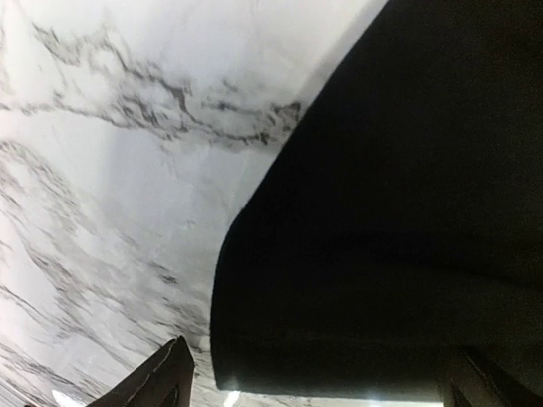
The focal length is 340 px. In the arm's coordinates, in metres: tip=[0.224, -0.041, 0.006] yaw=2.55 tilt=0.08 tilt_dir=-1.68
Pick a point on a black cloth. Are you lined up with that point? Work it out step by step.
Black cloth: pixel (437, 208)
Going straight down, the gripper lands at: (315, 355)
Gap right in the picture ≈ 0.030 m
Gap up in the picture ≈ 0.050 m
Picture right, in the arm's axes = (cos(yaw), sin(yaw)) = (cos(2.55), sin(2.55)) = (-0.830, 0.558)
Picture up, in the arm's axes = (-sin(yaw), cos(yaw)) = (-0.558, -0.830)
Move = gap right × picture right + gap up × picture up = 0.030 × (-0.830, 0.558) + 0.050 × (-0.558, -0.830) = (-0.053, -0.025) m
Goal = tip + move = (0.224, -0.041) + (-0.053, -0.025) = (0.171, -0.066) m
Length of the move = √((-0.053)² + (-0.025)²) = 0.059 m
Lined up (within 0.02 m)? 0.059 ≥ 0.02, so no
